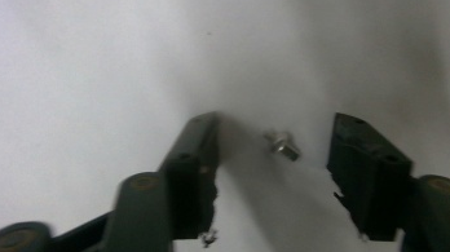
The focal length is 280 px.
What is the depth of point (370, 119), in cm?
10.7
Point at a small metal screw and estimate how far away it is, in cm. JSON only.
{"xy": [279, 138], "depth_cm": 10.9}
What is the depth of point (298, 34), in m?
0.10
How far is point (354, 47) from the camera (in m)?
0.10
